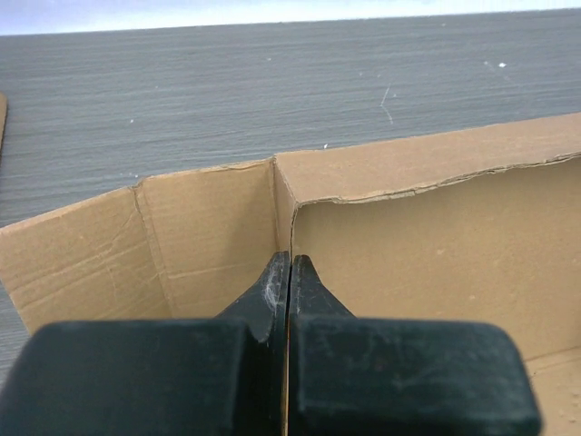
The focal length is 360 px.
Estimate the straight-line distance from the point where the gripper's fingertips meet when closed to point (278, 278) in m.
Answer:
0.034

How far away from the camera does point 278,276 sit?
0.383 feet

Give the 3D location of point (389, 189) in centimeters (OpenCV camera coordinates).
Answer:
(3.5, -1.1, 12.6)

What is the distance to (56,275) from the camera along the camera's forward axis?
0.142 metres

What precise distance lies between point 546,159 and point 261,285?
12.1 centimetres

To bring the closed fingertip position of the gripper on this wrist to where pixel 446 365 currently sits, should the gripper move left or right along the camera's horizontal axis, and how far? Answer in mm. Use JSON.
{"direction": "right", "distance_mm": 16}

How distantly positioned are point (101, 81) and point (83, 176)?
0.133 meters

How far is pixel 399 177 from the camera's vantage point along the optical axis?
0.131 meters

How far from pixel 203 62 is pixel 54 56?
176 mm

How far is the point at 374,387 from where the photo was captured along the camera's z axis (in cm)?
3.1

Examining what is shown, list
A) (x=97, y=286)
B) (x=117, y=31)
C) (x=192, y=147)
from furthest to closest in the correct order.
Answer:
(x=117, y=31) → (x=192, y=147) → (x=97, y=286)

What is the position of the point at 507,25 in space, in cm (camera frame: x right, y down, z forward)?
(29.1, -25.9, 47.1)

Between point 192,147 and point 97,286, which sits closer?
point 97,286

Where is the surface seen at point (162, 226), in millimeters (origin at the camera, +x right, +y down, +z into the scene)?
(-60, 3, 166)

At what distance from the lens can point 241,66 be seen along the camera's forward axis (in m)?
0.413

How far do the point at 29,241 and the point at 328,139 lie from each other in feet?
0.928

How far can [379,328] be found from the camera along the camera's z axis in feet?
0.113

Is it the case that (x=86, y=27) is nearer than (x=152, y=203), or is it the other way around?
(x=152, y=203)

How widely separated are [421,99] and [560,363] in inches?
11.09

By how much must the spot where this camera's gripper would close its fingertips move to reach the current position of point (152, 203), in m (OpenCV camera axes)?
(-0.061, -0.024, 0.011)

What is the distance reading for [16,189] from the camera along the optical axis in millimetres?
322

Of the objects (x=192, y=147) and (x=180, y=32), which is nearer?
(x=192, y=147)

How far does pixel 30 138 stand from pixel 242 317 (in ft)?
1.252

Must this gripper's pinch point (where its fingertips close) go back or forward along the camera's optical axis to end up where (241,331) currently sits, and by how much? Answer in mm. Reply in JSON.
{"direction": "back", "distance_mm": 109}

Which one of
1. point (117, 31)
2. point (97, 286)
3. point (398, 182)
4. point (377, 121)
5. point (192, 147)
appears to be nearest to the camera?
point (398, 182)

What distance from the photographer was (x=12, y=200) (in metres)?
0.316

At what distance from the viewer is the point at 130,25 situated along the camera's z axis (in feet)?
1.509
